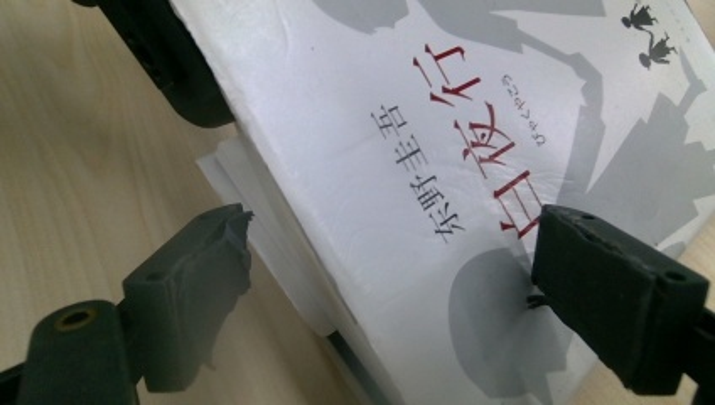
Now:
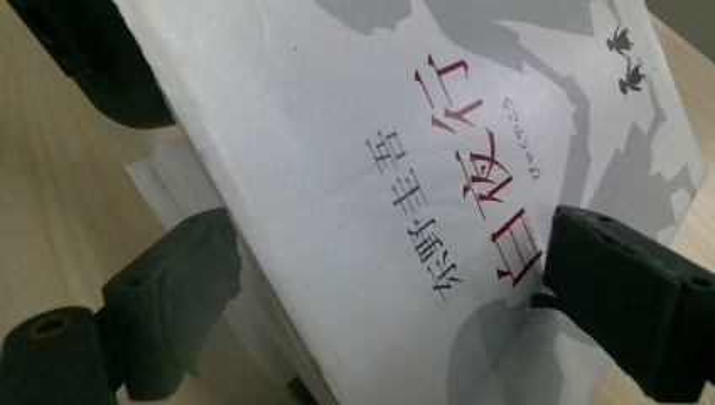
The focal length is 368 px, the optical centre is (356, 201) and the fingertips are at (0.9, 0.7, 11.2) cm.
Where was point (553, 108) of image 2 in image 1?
[559, 83]
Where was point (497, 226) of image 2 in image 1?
[500, 185]
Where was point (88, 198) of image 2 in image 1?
[169, 185]
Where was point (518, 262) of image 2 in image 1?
[523, 217]
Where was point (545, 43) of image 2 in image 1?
[547, 26]
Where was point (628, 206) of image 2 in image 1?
[655, 175]
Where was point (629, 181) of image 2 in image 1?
[657, 149]
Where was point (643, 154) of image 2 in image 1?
[675, 123]
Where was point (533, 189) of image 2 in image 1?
[538, 154]
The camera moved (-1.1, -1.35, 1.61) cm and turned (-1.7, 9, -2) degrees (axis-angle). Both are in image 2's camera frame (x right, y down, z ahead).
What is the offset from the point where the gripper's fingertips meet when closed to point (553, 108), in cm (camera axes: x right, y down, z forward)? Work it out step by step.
Match in image 1: (559, 83)
Lens distortion: small
Corrected for the turn = (559, 83) rotated by (1.7, -9, 2) degrees = (494, 85)
Parallax in x = 494 - 553 = -59 px
Pixels from centre = 494 - 356 = 138 px
Depth = (focal length * move right - pixels from centre * move ahead) / parallax = (368 * (-1.1) - 138 * 1.61) / (-59) = (-404.8 - 222.18) / (-59) = -626.98 / (-59) = 10.6 cm
Right of the camera = (x - centre x) * depth / focal length = (553 - 356) * 10.6 / 368 = 5.7 cm
Down from the camera = (y - centre y) * depth / focal length = (108 - 201) * 10.6 / 368 = -2.7 cm
From the fingertips = (right, down, depth) - fingertips = (5.7, -2.7, 10.6) - (0.9, 0.7, 11.2) = (4.8, -3.4, -0.6) cm
Between the fingers? no
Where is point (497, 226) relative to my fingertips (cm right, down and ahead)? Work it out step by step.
Match in image 1: (500, 185)
Lens distortion: small
Corrected for the turn = (500, 185) rotated by (1.7, -9, 2) degrees = (438, 179)
Parallax in x = 438 - 497 = -59 px
Pixels from centre = 438 - 356 = 82 px
Depth = (focal length * move right - pixels from centre * move ahead) / parallax = (368 * (-1.1) - 82 * 1.61) / (-59) = (-404.8 - 132.02) / (-59) = -536.82 / (-59) = 9.1 cm
Right of the camera = (x - centre x) * depth / focal length = (497 - 356) * 9.1 / 368 = 3.5 cm
Down from the camera = (y - centre y) * depth / focal length = (226 - 201) * 9.1 / 368 = 0.6 cm
From the fingertips = (right, down, depth) - fingertips = (3.5, 0.6, 9.1) - (0.9, 0.7, 11.2) = (2.6, -0.1, -2.1) cm
Between the fingers? maybe
